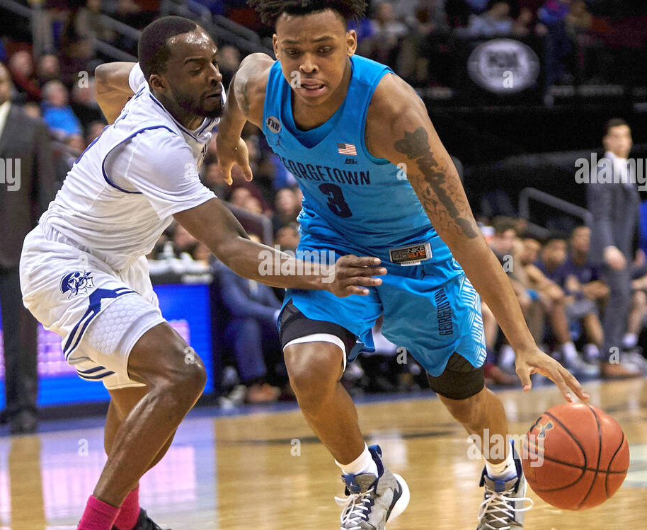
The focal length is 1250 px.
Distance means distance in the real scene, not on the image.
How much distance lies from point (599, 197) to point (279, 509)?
6878mm

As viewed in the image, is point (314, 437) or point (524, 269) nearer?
point (314, 437)

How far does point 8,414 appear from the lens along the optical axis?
916 cm

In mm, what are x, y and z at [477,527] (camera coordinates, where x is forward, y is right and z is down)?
(4513, 555, 947)

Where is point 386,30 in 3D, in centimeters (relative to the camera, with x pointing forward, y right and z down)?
(1584, 79, -295)

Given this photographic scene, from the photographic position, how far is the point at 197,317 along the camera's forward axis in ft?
34.9

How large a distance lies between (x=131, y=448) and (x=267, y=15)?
1484 mm

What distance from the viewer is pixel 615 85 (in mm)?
17237

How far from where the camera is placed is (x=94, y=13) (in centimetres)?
1453

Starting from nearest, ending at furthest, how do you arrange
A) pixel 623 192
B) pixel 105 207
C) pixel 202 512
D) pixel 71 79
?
pixel 105 207 → pixel 202 512 → pixel 623 192 → pixel 71 79

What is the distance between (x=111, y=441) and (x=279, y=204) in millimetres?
7247

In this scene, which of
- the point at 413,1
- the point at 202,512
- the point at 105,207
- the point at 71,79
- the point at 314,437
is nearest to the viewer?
the point at 105,207

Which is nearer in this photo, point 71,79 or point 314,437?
point 314,437

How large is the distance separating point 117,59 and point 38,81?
1033 mm

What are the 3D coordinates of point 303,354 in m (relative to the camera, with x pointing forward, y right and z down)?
(4.17, -0.07, 0.30)

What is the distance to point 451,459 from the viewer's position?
6.81 m

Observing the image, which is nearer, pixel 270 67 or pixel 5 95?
pixel 270 67

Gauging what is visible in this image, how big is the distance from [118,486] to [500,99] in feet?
44.3

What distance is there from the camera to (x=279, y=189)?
471 inches

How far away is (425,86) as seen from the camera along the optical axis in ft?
52.4

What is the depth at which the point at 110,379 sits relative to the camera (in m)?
4.18

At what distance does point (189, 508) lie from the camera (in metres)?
5.56

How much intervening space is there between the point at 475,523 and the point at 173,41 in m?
2.20
